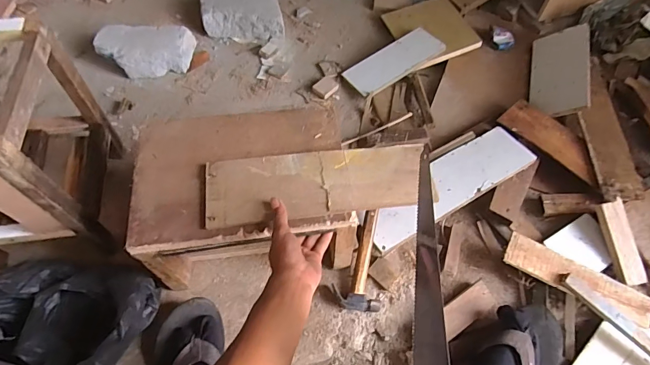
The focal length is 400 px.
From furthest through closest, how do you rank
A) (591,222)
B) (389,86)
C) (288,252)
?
1. (389,86)
2. (591,222)
3. (288,252)

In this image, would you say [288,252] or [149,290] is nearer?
[288,252]

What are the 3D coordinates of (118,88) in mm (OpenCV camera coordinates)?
(-498, -228, 1011)

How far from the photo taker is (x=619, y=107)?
39.34 inches

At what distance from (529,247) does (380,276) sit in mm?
291

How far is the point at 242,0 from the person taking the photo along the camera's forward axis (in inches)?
41.79

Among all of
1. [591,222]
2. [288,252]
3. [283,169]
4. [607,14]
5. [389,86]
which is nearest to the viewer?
[288,252]

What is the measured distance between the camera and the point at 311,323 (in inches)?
28.61

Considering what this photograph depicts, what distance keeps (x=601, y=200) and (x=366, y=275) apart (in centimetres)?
51.3

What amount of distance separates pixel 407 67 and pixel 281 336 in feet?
2.570

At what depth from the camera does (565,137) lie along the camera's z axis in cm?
87.8

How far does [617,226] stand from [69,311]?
1015mm

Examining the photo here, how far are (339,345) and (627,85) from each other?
3.184ft

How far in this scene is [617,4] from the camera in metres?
1.147

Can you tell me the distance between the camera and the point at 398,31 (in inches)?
42.90

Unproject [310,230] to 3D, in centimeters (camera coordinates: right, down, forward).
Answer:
(-2.0, 7.1, 58.8)

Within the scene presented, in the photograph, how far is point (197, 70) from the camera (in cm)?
103.8

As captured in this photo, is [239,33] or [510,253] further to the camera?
[239,33]

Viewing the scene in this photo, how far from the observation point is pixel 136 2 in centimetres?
118.7

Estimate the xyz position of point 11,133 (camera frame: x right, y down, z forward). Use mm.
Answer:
(-392, -61, 531)

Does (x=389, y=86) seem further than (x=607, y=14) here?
No

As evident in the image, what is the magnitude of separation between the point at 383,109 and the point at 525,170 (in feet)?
1.161

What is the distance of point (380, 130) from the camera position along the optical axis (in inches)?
36.27
